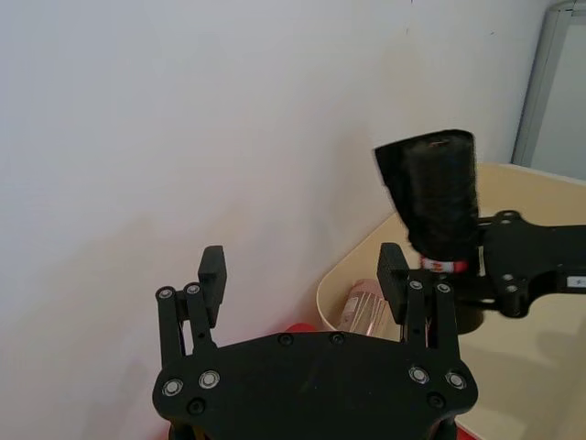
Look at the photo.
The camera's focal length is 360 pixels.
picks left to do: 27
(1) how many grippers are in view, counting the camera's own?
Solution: There are two grippers in view.
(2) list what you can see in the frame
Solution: Two black grippers, a dark object with a red and white band, a cream container with a clear item in it, some red bits near the bottom, and a pale wall with a grey frame at the right.
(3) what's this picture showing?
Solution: A wrist-camera view of an open black gripper facing a pale wall, with a second black gripper at right holding a dark object over a cream container.
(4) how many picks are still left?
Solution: There are 27 picks left.
(5) Tell me how far into the scene the red-and-white sticker @ (441, 266) sits, measured from the camera.
Solution: 0.242m
